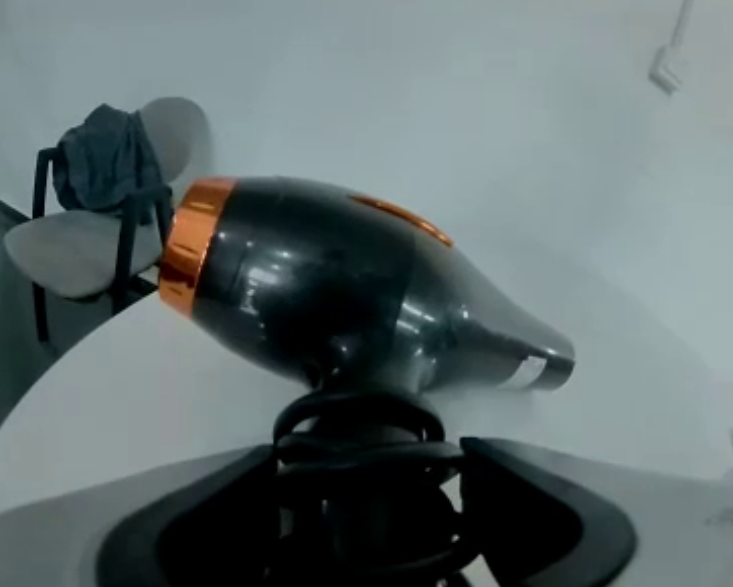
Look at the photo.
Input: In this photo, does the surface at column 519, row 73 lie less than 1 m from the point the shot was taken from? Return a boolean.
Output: True
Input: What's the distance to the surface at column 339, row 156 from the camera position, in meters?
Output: 0.776 m
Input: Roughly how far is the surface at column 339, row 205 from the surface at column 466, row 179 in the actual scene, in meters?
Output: 0.739 m
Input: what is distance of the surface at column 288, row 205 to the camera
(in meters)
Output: 0.109 m
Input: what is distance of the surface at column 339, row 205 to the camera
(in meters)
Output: 0.112 m
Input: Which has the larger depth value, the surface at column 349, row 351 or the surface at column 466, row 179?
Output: The surface at column 466, row 179
